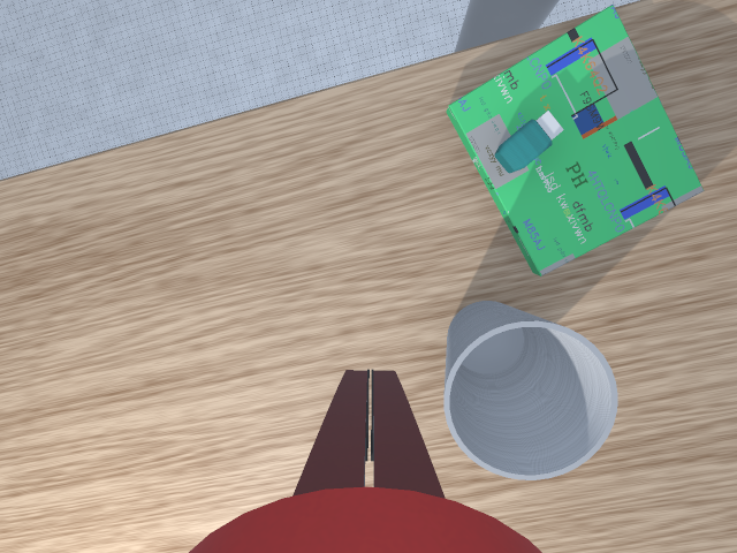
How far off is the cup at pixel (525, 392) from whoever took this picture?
About 280 mm
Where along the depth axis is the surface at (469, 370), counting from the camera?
About 317 mm
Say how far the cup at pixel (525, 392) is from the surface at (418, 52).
About 1141 mm
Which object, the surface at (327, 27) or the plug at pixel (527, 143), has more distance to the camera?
The surface at (327, 27)
